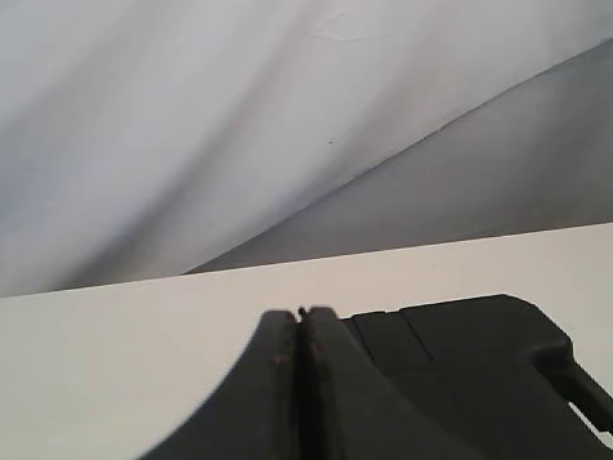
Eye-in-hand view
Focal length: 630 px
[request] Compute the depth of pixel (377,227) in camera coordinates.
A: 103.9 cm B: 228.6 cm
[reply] A
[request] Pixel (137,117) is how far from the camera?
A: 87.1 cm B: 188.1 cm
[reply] A
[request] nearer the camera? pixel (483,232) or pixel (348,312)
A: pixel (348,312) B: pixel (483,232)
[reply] A
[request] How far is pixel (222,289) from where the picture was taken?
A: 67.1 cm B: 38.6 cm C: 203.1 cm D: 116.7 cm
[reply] A
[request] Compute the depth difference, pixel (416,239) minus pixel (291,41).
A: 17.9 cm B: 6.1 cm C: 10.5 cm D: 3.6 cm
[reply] A
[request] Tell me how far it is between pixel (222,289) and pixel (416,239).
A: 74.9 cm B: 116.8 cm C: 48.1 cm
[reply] C
